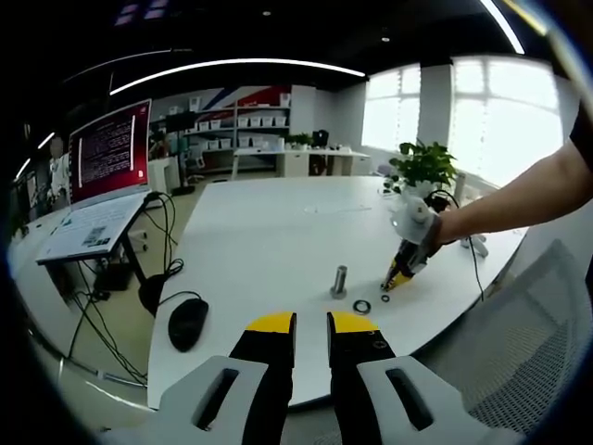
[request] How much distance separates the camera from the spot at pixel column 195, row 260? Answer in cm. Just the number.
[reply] 44.3
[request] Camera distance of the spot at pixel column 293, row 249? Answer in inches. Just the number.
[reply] 20.4
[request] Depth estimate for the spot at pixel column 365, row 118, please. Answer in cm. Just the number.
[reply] 411.7
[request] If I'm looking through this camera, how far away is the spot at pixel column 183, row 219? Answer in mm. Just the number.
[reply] 2469
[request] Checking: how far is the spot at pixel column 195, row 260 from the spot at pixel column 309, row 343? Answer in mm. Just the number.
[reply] 355
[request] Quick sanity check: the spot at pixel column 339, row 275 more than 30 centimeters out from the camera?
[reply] Yep
